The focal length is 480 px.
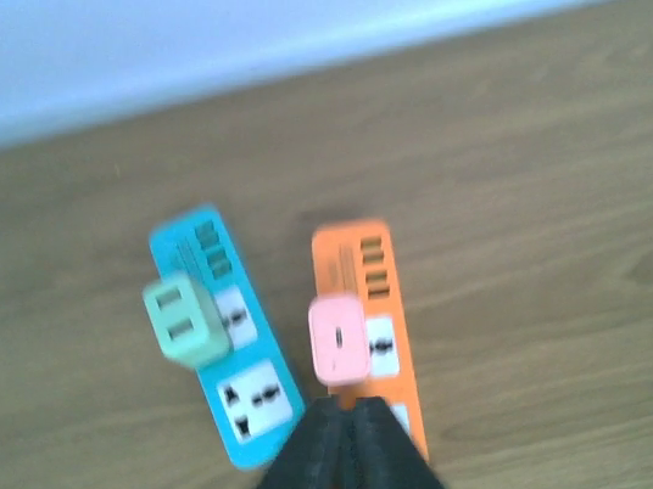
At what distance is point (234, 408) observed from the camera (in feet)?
0.872

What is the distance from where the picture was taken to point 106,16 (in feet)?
1.106

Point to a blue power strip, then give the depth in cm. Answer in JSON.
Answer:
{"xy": [243, 398], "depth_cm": 26.7}

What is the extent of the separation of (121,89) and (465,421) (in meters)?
0.362

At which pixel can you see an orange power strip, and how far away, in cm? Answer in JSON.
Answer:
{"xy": [377, 277], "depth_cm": 28.4}

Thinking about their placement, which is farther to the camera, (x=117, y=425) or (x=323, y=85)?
(x=323, y=85)

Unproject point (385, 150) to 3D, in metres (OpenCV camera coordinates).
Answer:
(0.044, -0.069, 0.352)

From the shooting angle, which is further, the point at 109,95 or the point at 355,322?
the point at 109,95

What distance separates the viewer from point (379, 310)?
0.277 metres

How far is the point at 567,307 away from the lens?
296 mm

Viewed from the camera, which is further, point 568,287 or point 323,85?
point 323,85

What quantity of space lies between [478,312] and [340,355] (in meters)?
0.116

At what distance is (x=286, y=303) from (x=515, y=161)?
19.1 centimetres

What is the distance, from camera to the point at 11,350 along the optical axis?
32.5 centimetres

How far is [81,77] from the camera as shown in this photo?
1.246ft

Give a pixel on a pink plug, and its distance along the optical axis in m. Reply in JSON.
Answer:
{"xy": [340, 339], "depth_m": 0.232}

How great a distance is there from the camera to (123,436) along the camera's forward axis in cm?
29.6

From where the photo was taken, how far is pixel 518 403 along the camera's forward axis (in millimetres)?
278

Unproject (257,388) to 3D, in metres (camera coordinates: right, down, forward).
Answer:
(-0.038, 0.081, 0.268)

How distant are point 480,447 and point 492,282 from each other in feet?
0.333

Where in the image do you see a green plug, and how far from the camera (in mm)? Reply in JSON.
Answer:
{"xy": [185, 319], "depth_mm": 241}
